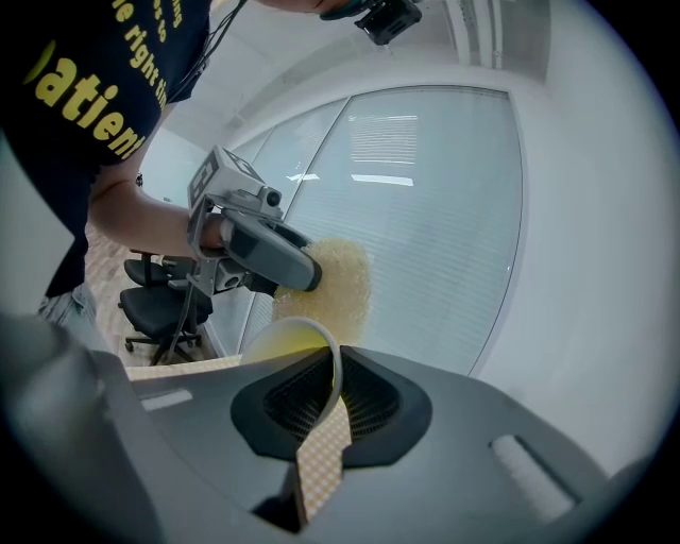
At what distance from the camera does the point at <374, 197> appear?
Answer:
Roughly 62.6 centimeters from the viewpoint.
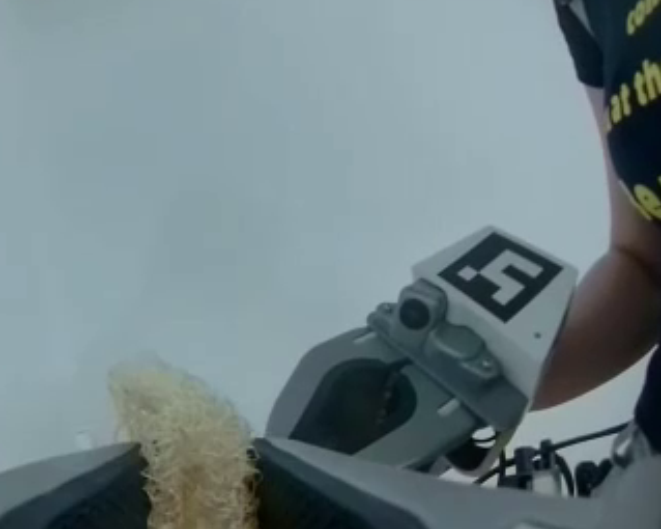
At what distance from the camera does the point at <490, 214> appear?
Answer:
Roughly 87.0 centimeters from the viewpoint.
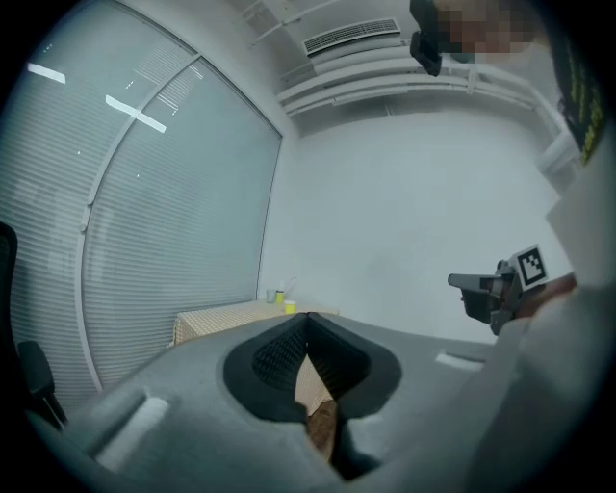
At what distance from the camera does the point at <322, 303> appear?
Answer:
Roughly 113.9 centimeters from the viewpoint.
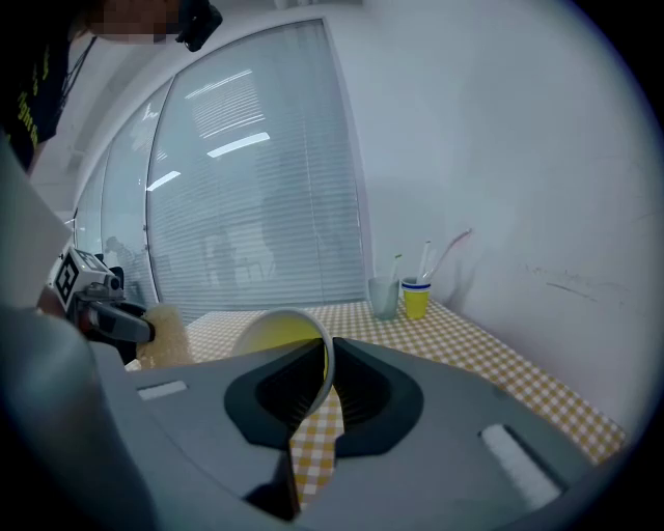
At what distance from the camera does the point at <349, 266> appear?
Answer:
Roughly 53.7 centimeters from the viewpoint.
